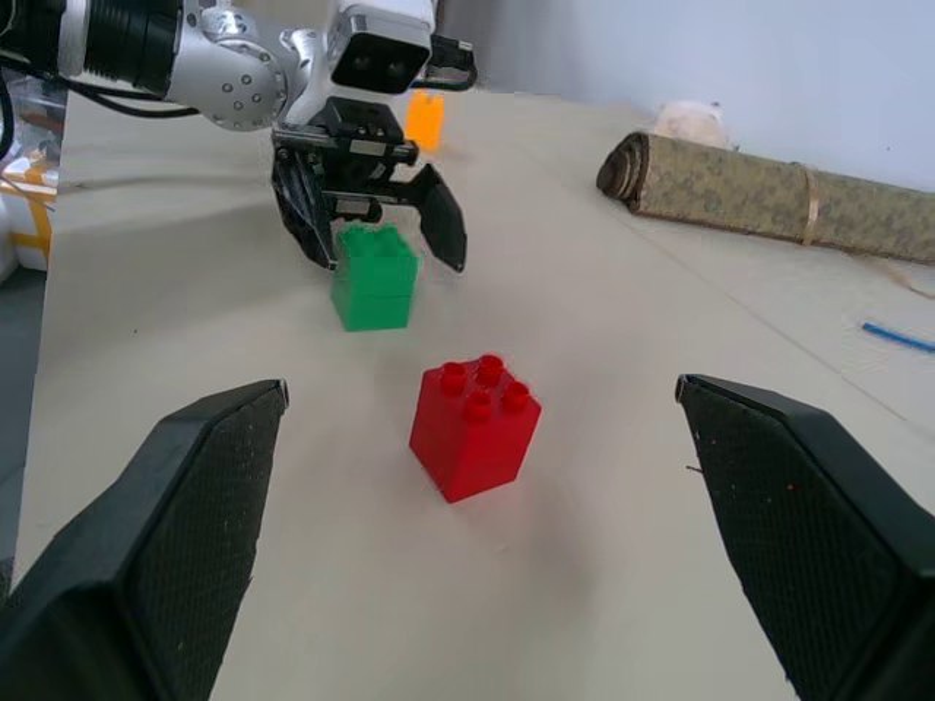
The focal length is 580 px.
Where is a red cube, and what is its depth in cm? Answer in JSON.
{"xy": [475, 425], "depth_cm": 18.0}
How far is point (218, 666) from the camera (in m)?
0.071
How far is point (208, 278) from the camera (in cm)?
28.1
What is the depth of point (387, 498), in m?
0.194
